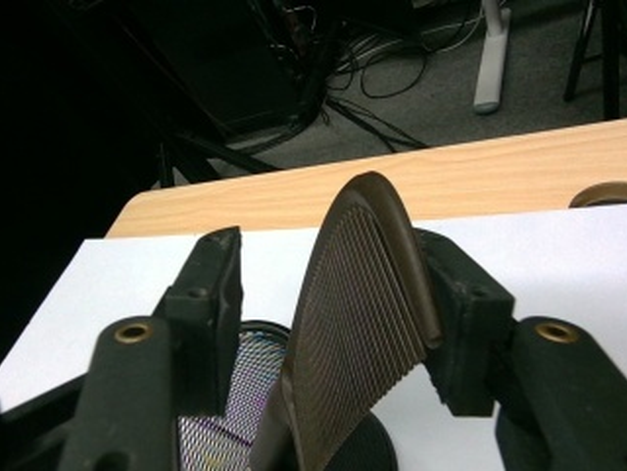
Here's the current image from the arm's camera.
**Question:** How far does the camera sit from the spot at (8, 289), in inches? Tell me briefly.
**Answer:** Depth: 42.5 in.

**Question:** Estimate the camera's range to the spot at (345, 24). [inches] Tell me briefly.
**Answer:** It's roughly 76.9 in from the lens.

**Question:** Let me know the depth of the spot at (49, 354). [inches] Tell me briefly.
**Answer:** 16.3 in or so.

**Question:** In this picture, how far from the camera is the spot at (226, 93), in inches? Tell me briefly.
**Answer:** It's roughly 62.4 in from the lens.

